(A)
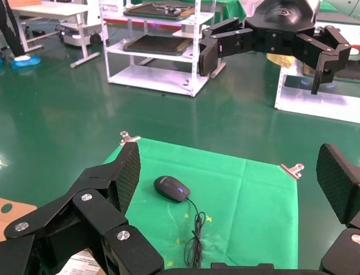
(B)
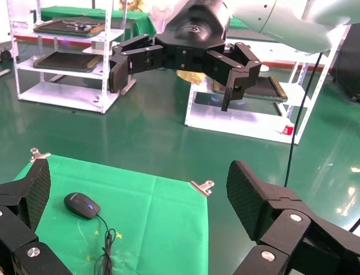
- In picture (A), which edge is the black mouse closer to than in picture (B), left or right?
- Right.
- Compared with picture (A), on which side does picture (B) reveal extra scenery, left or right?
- Right.
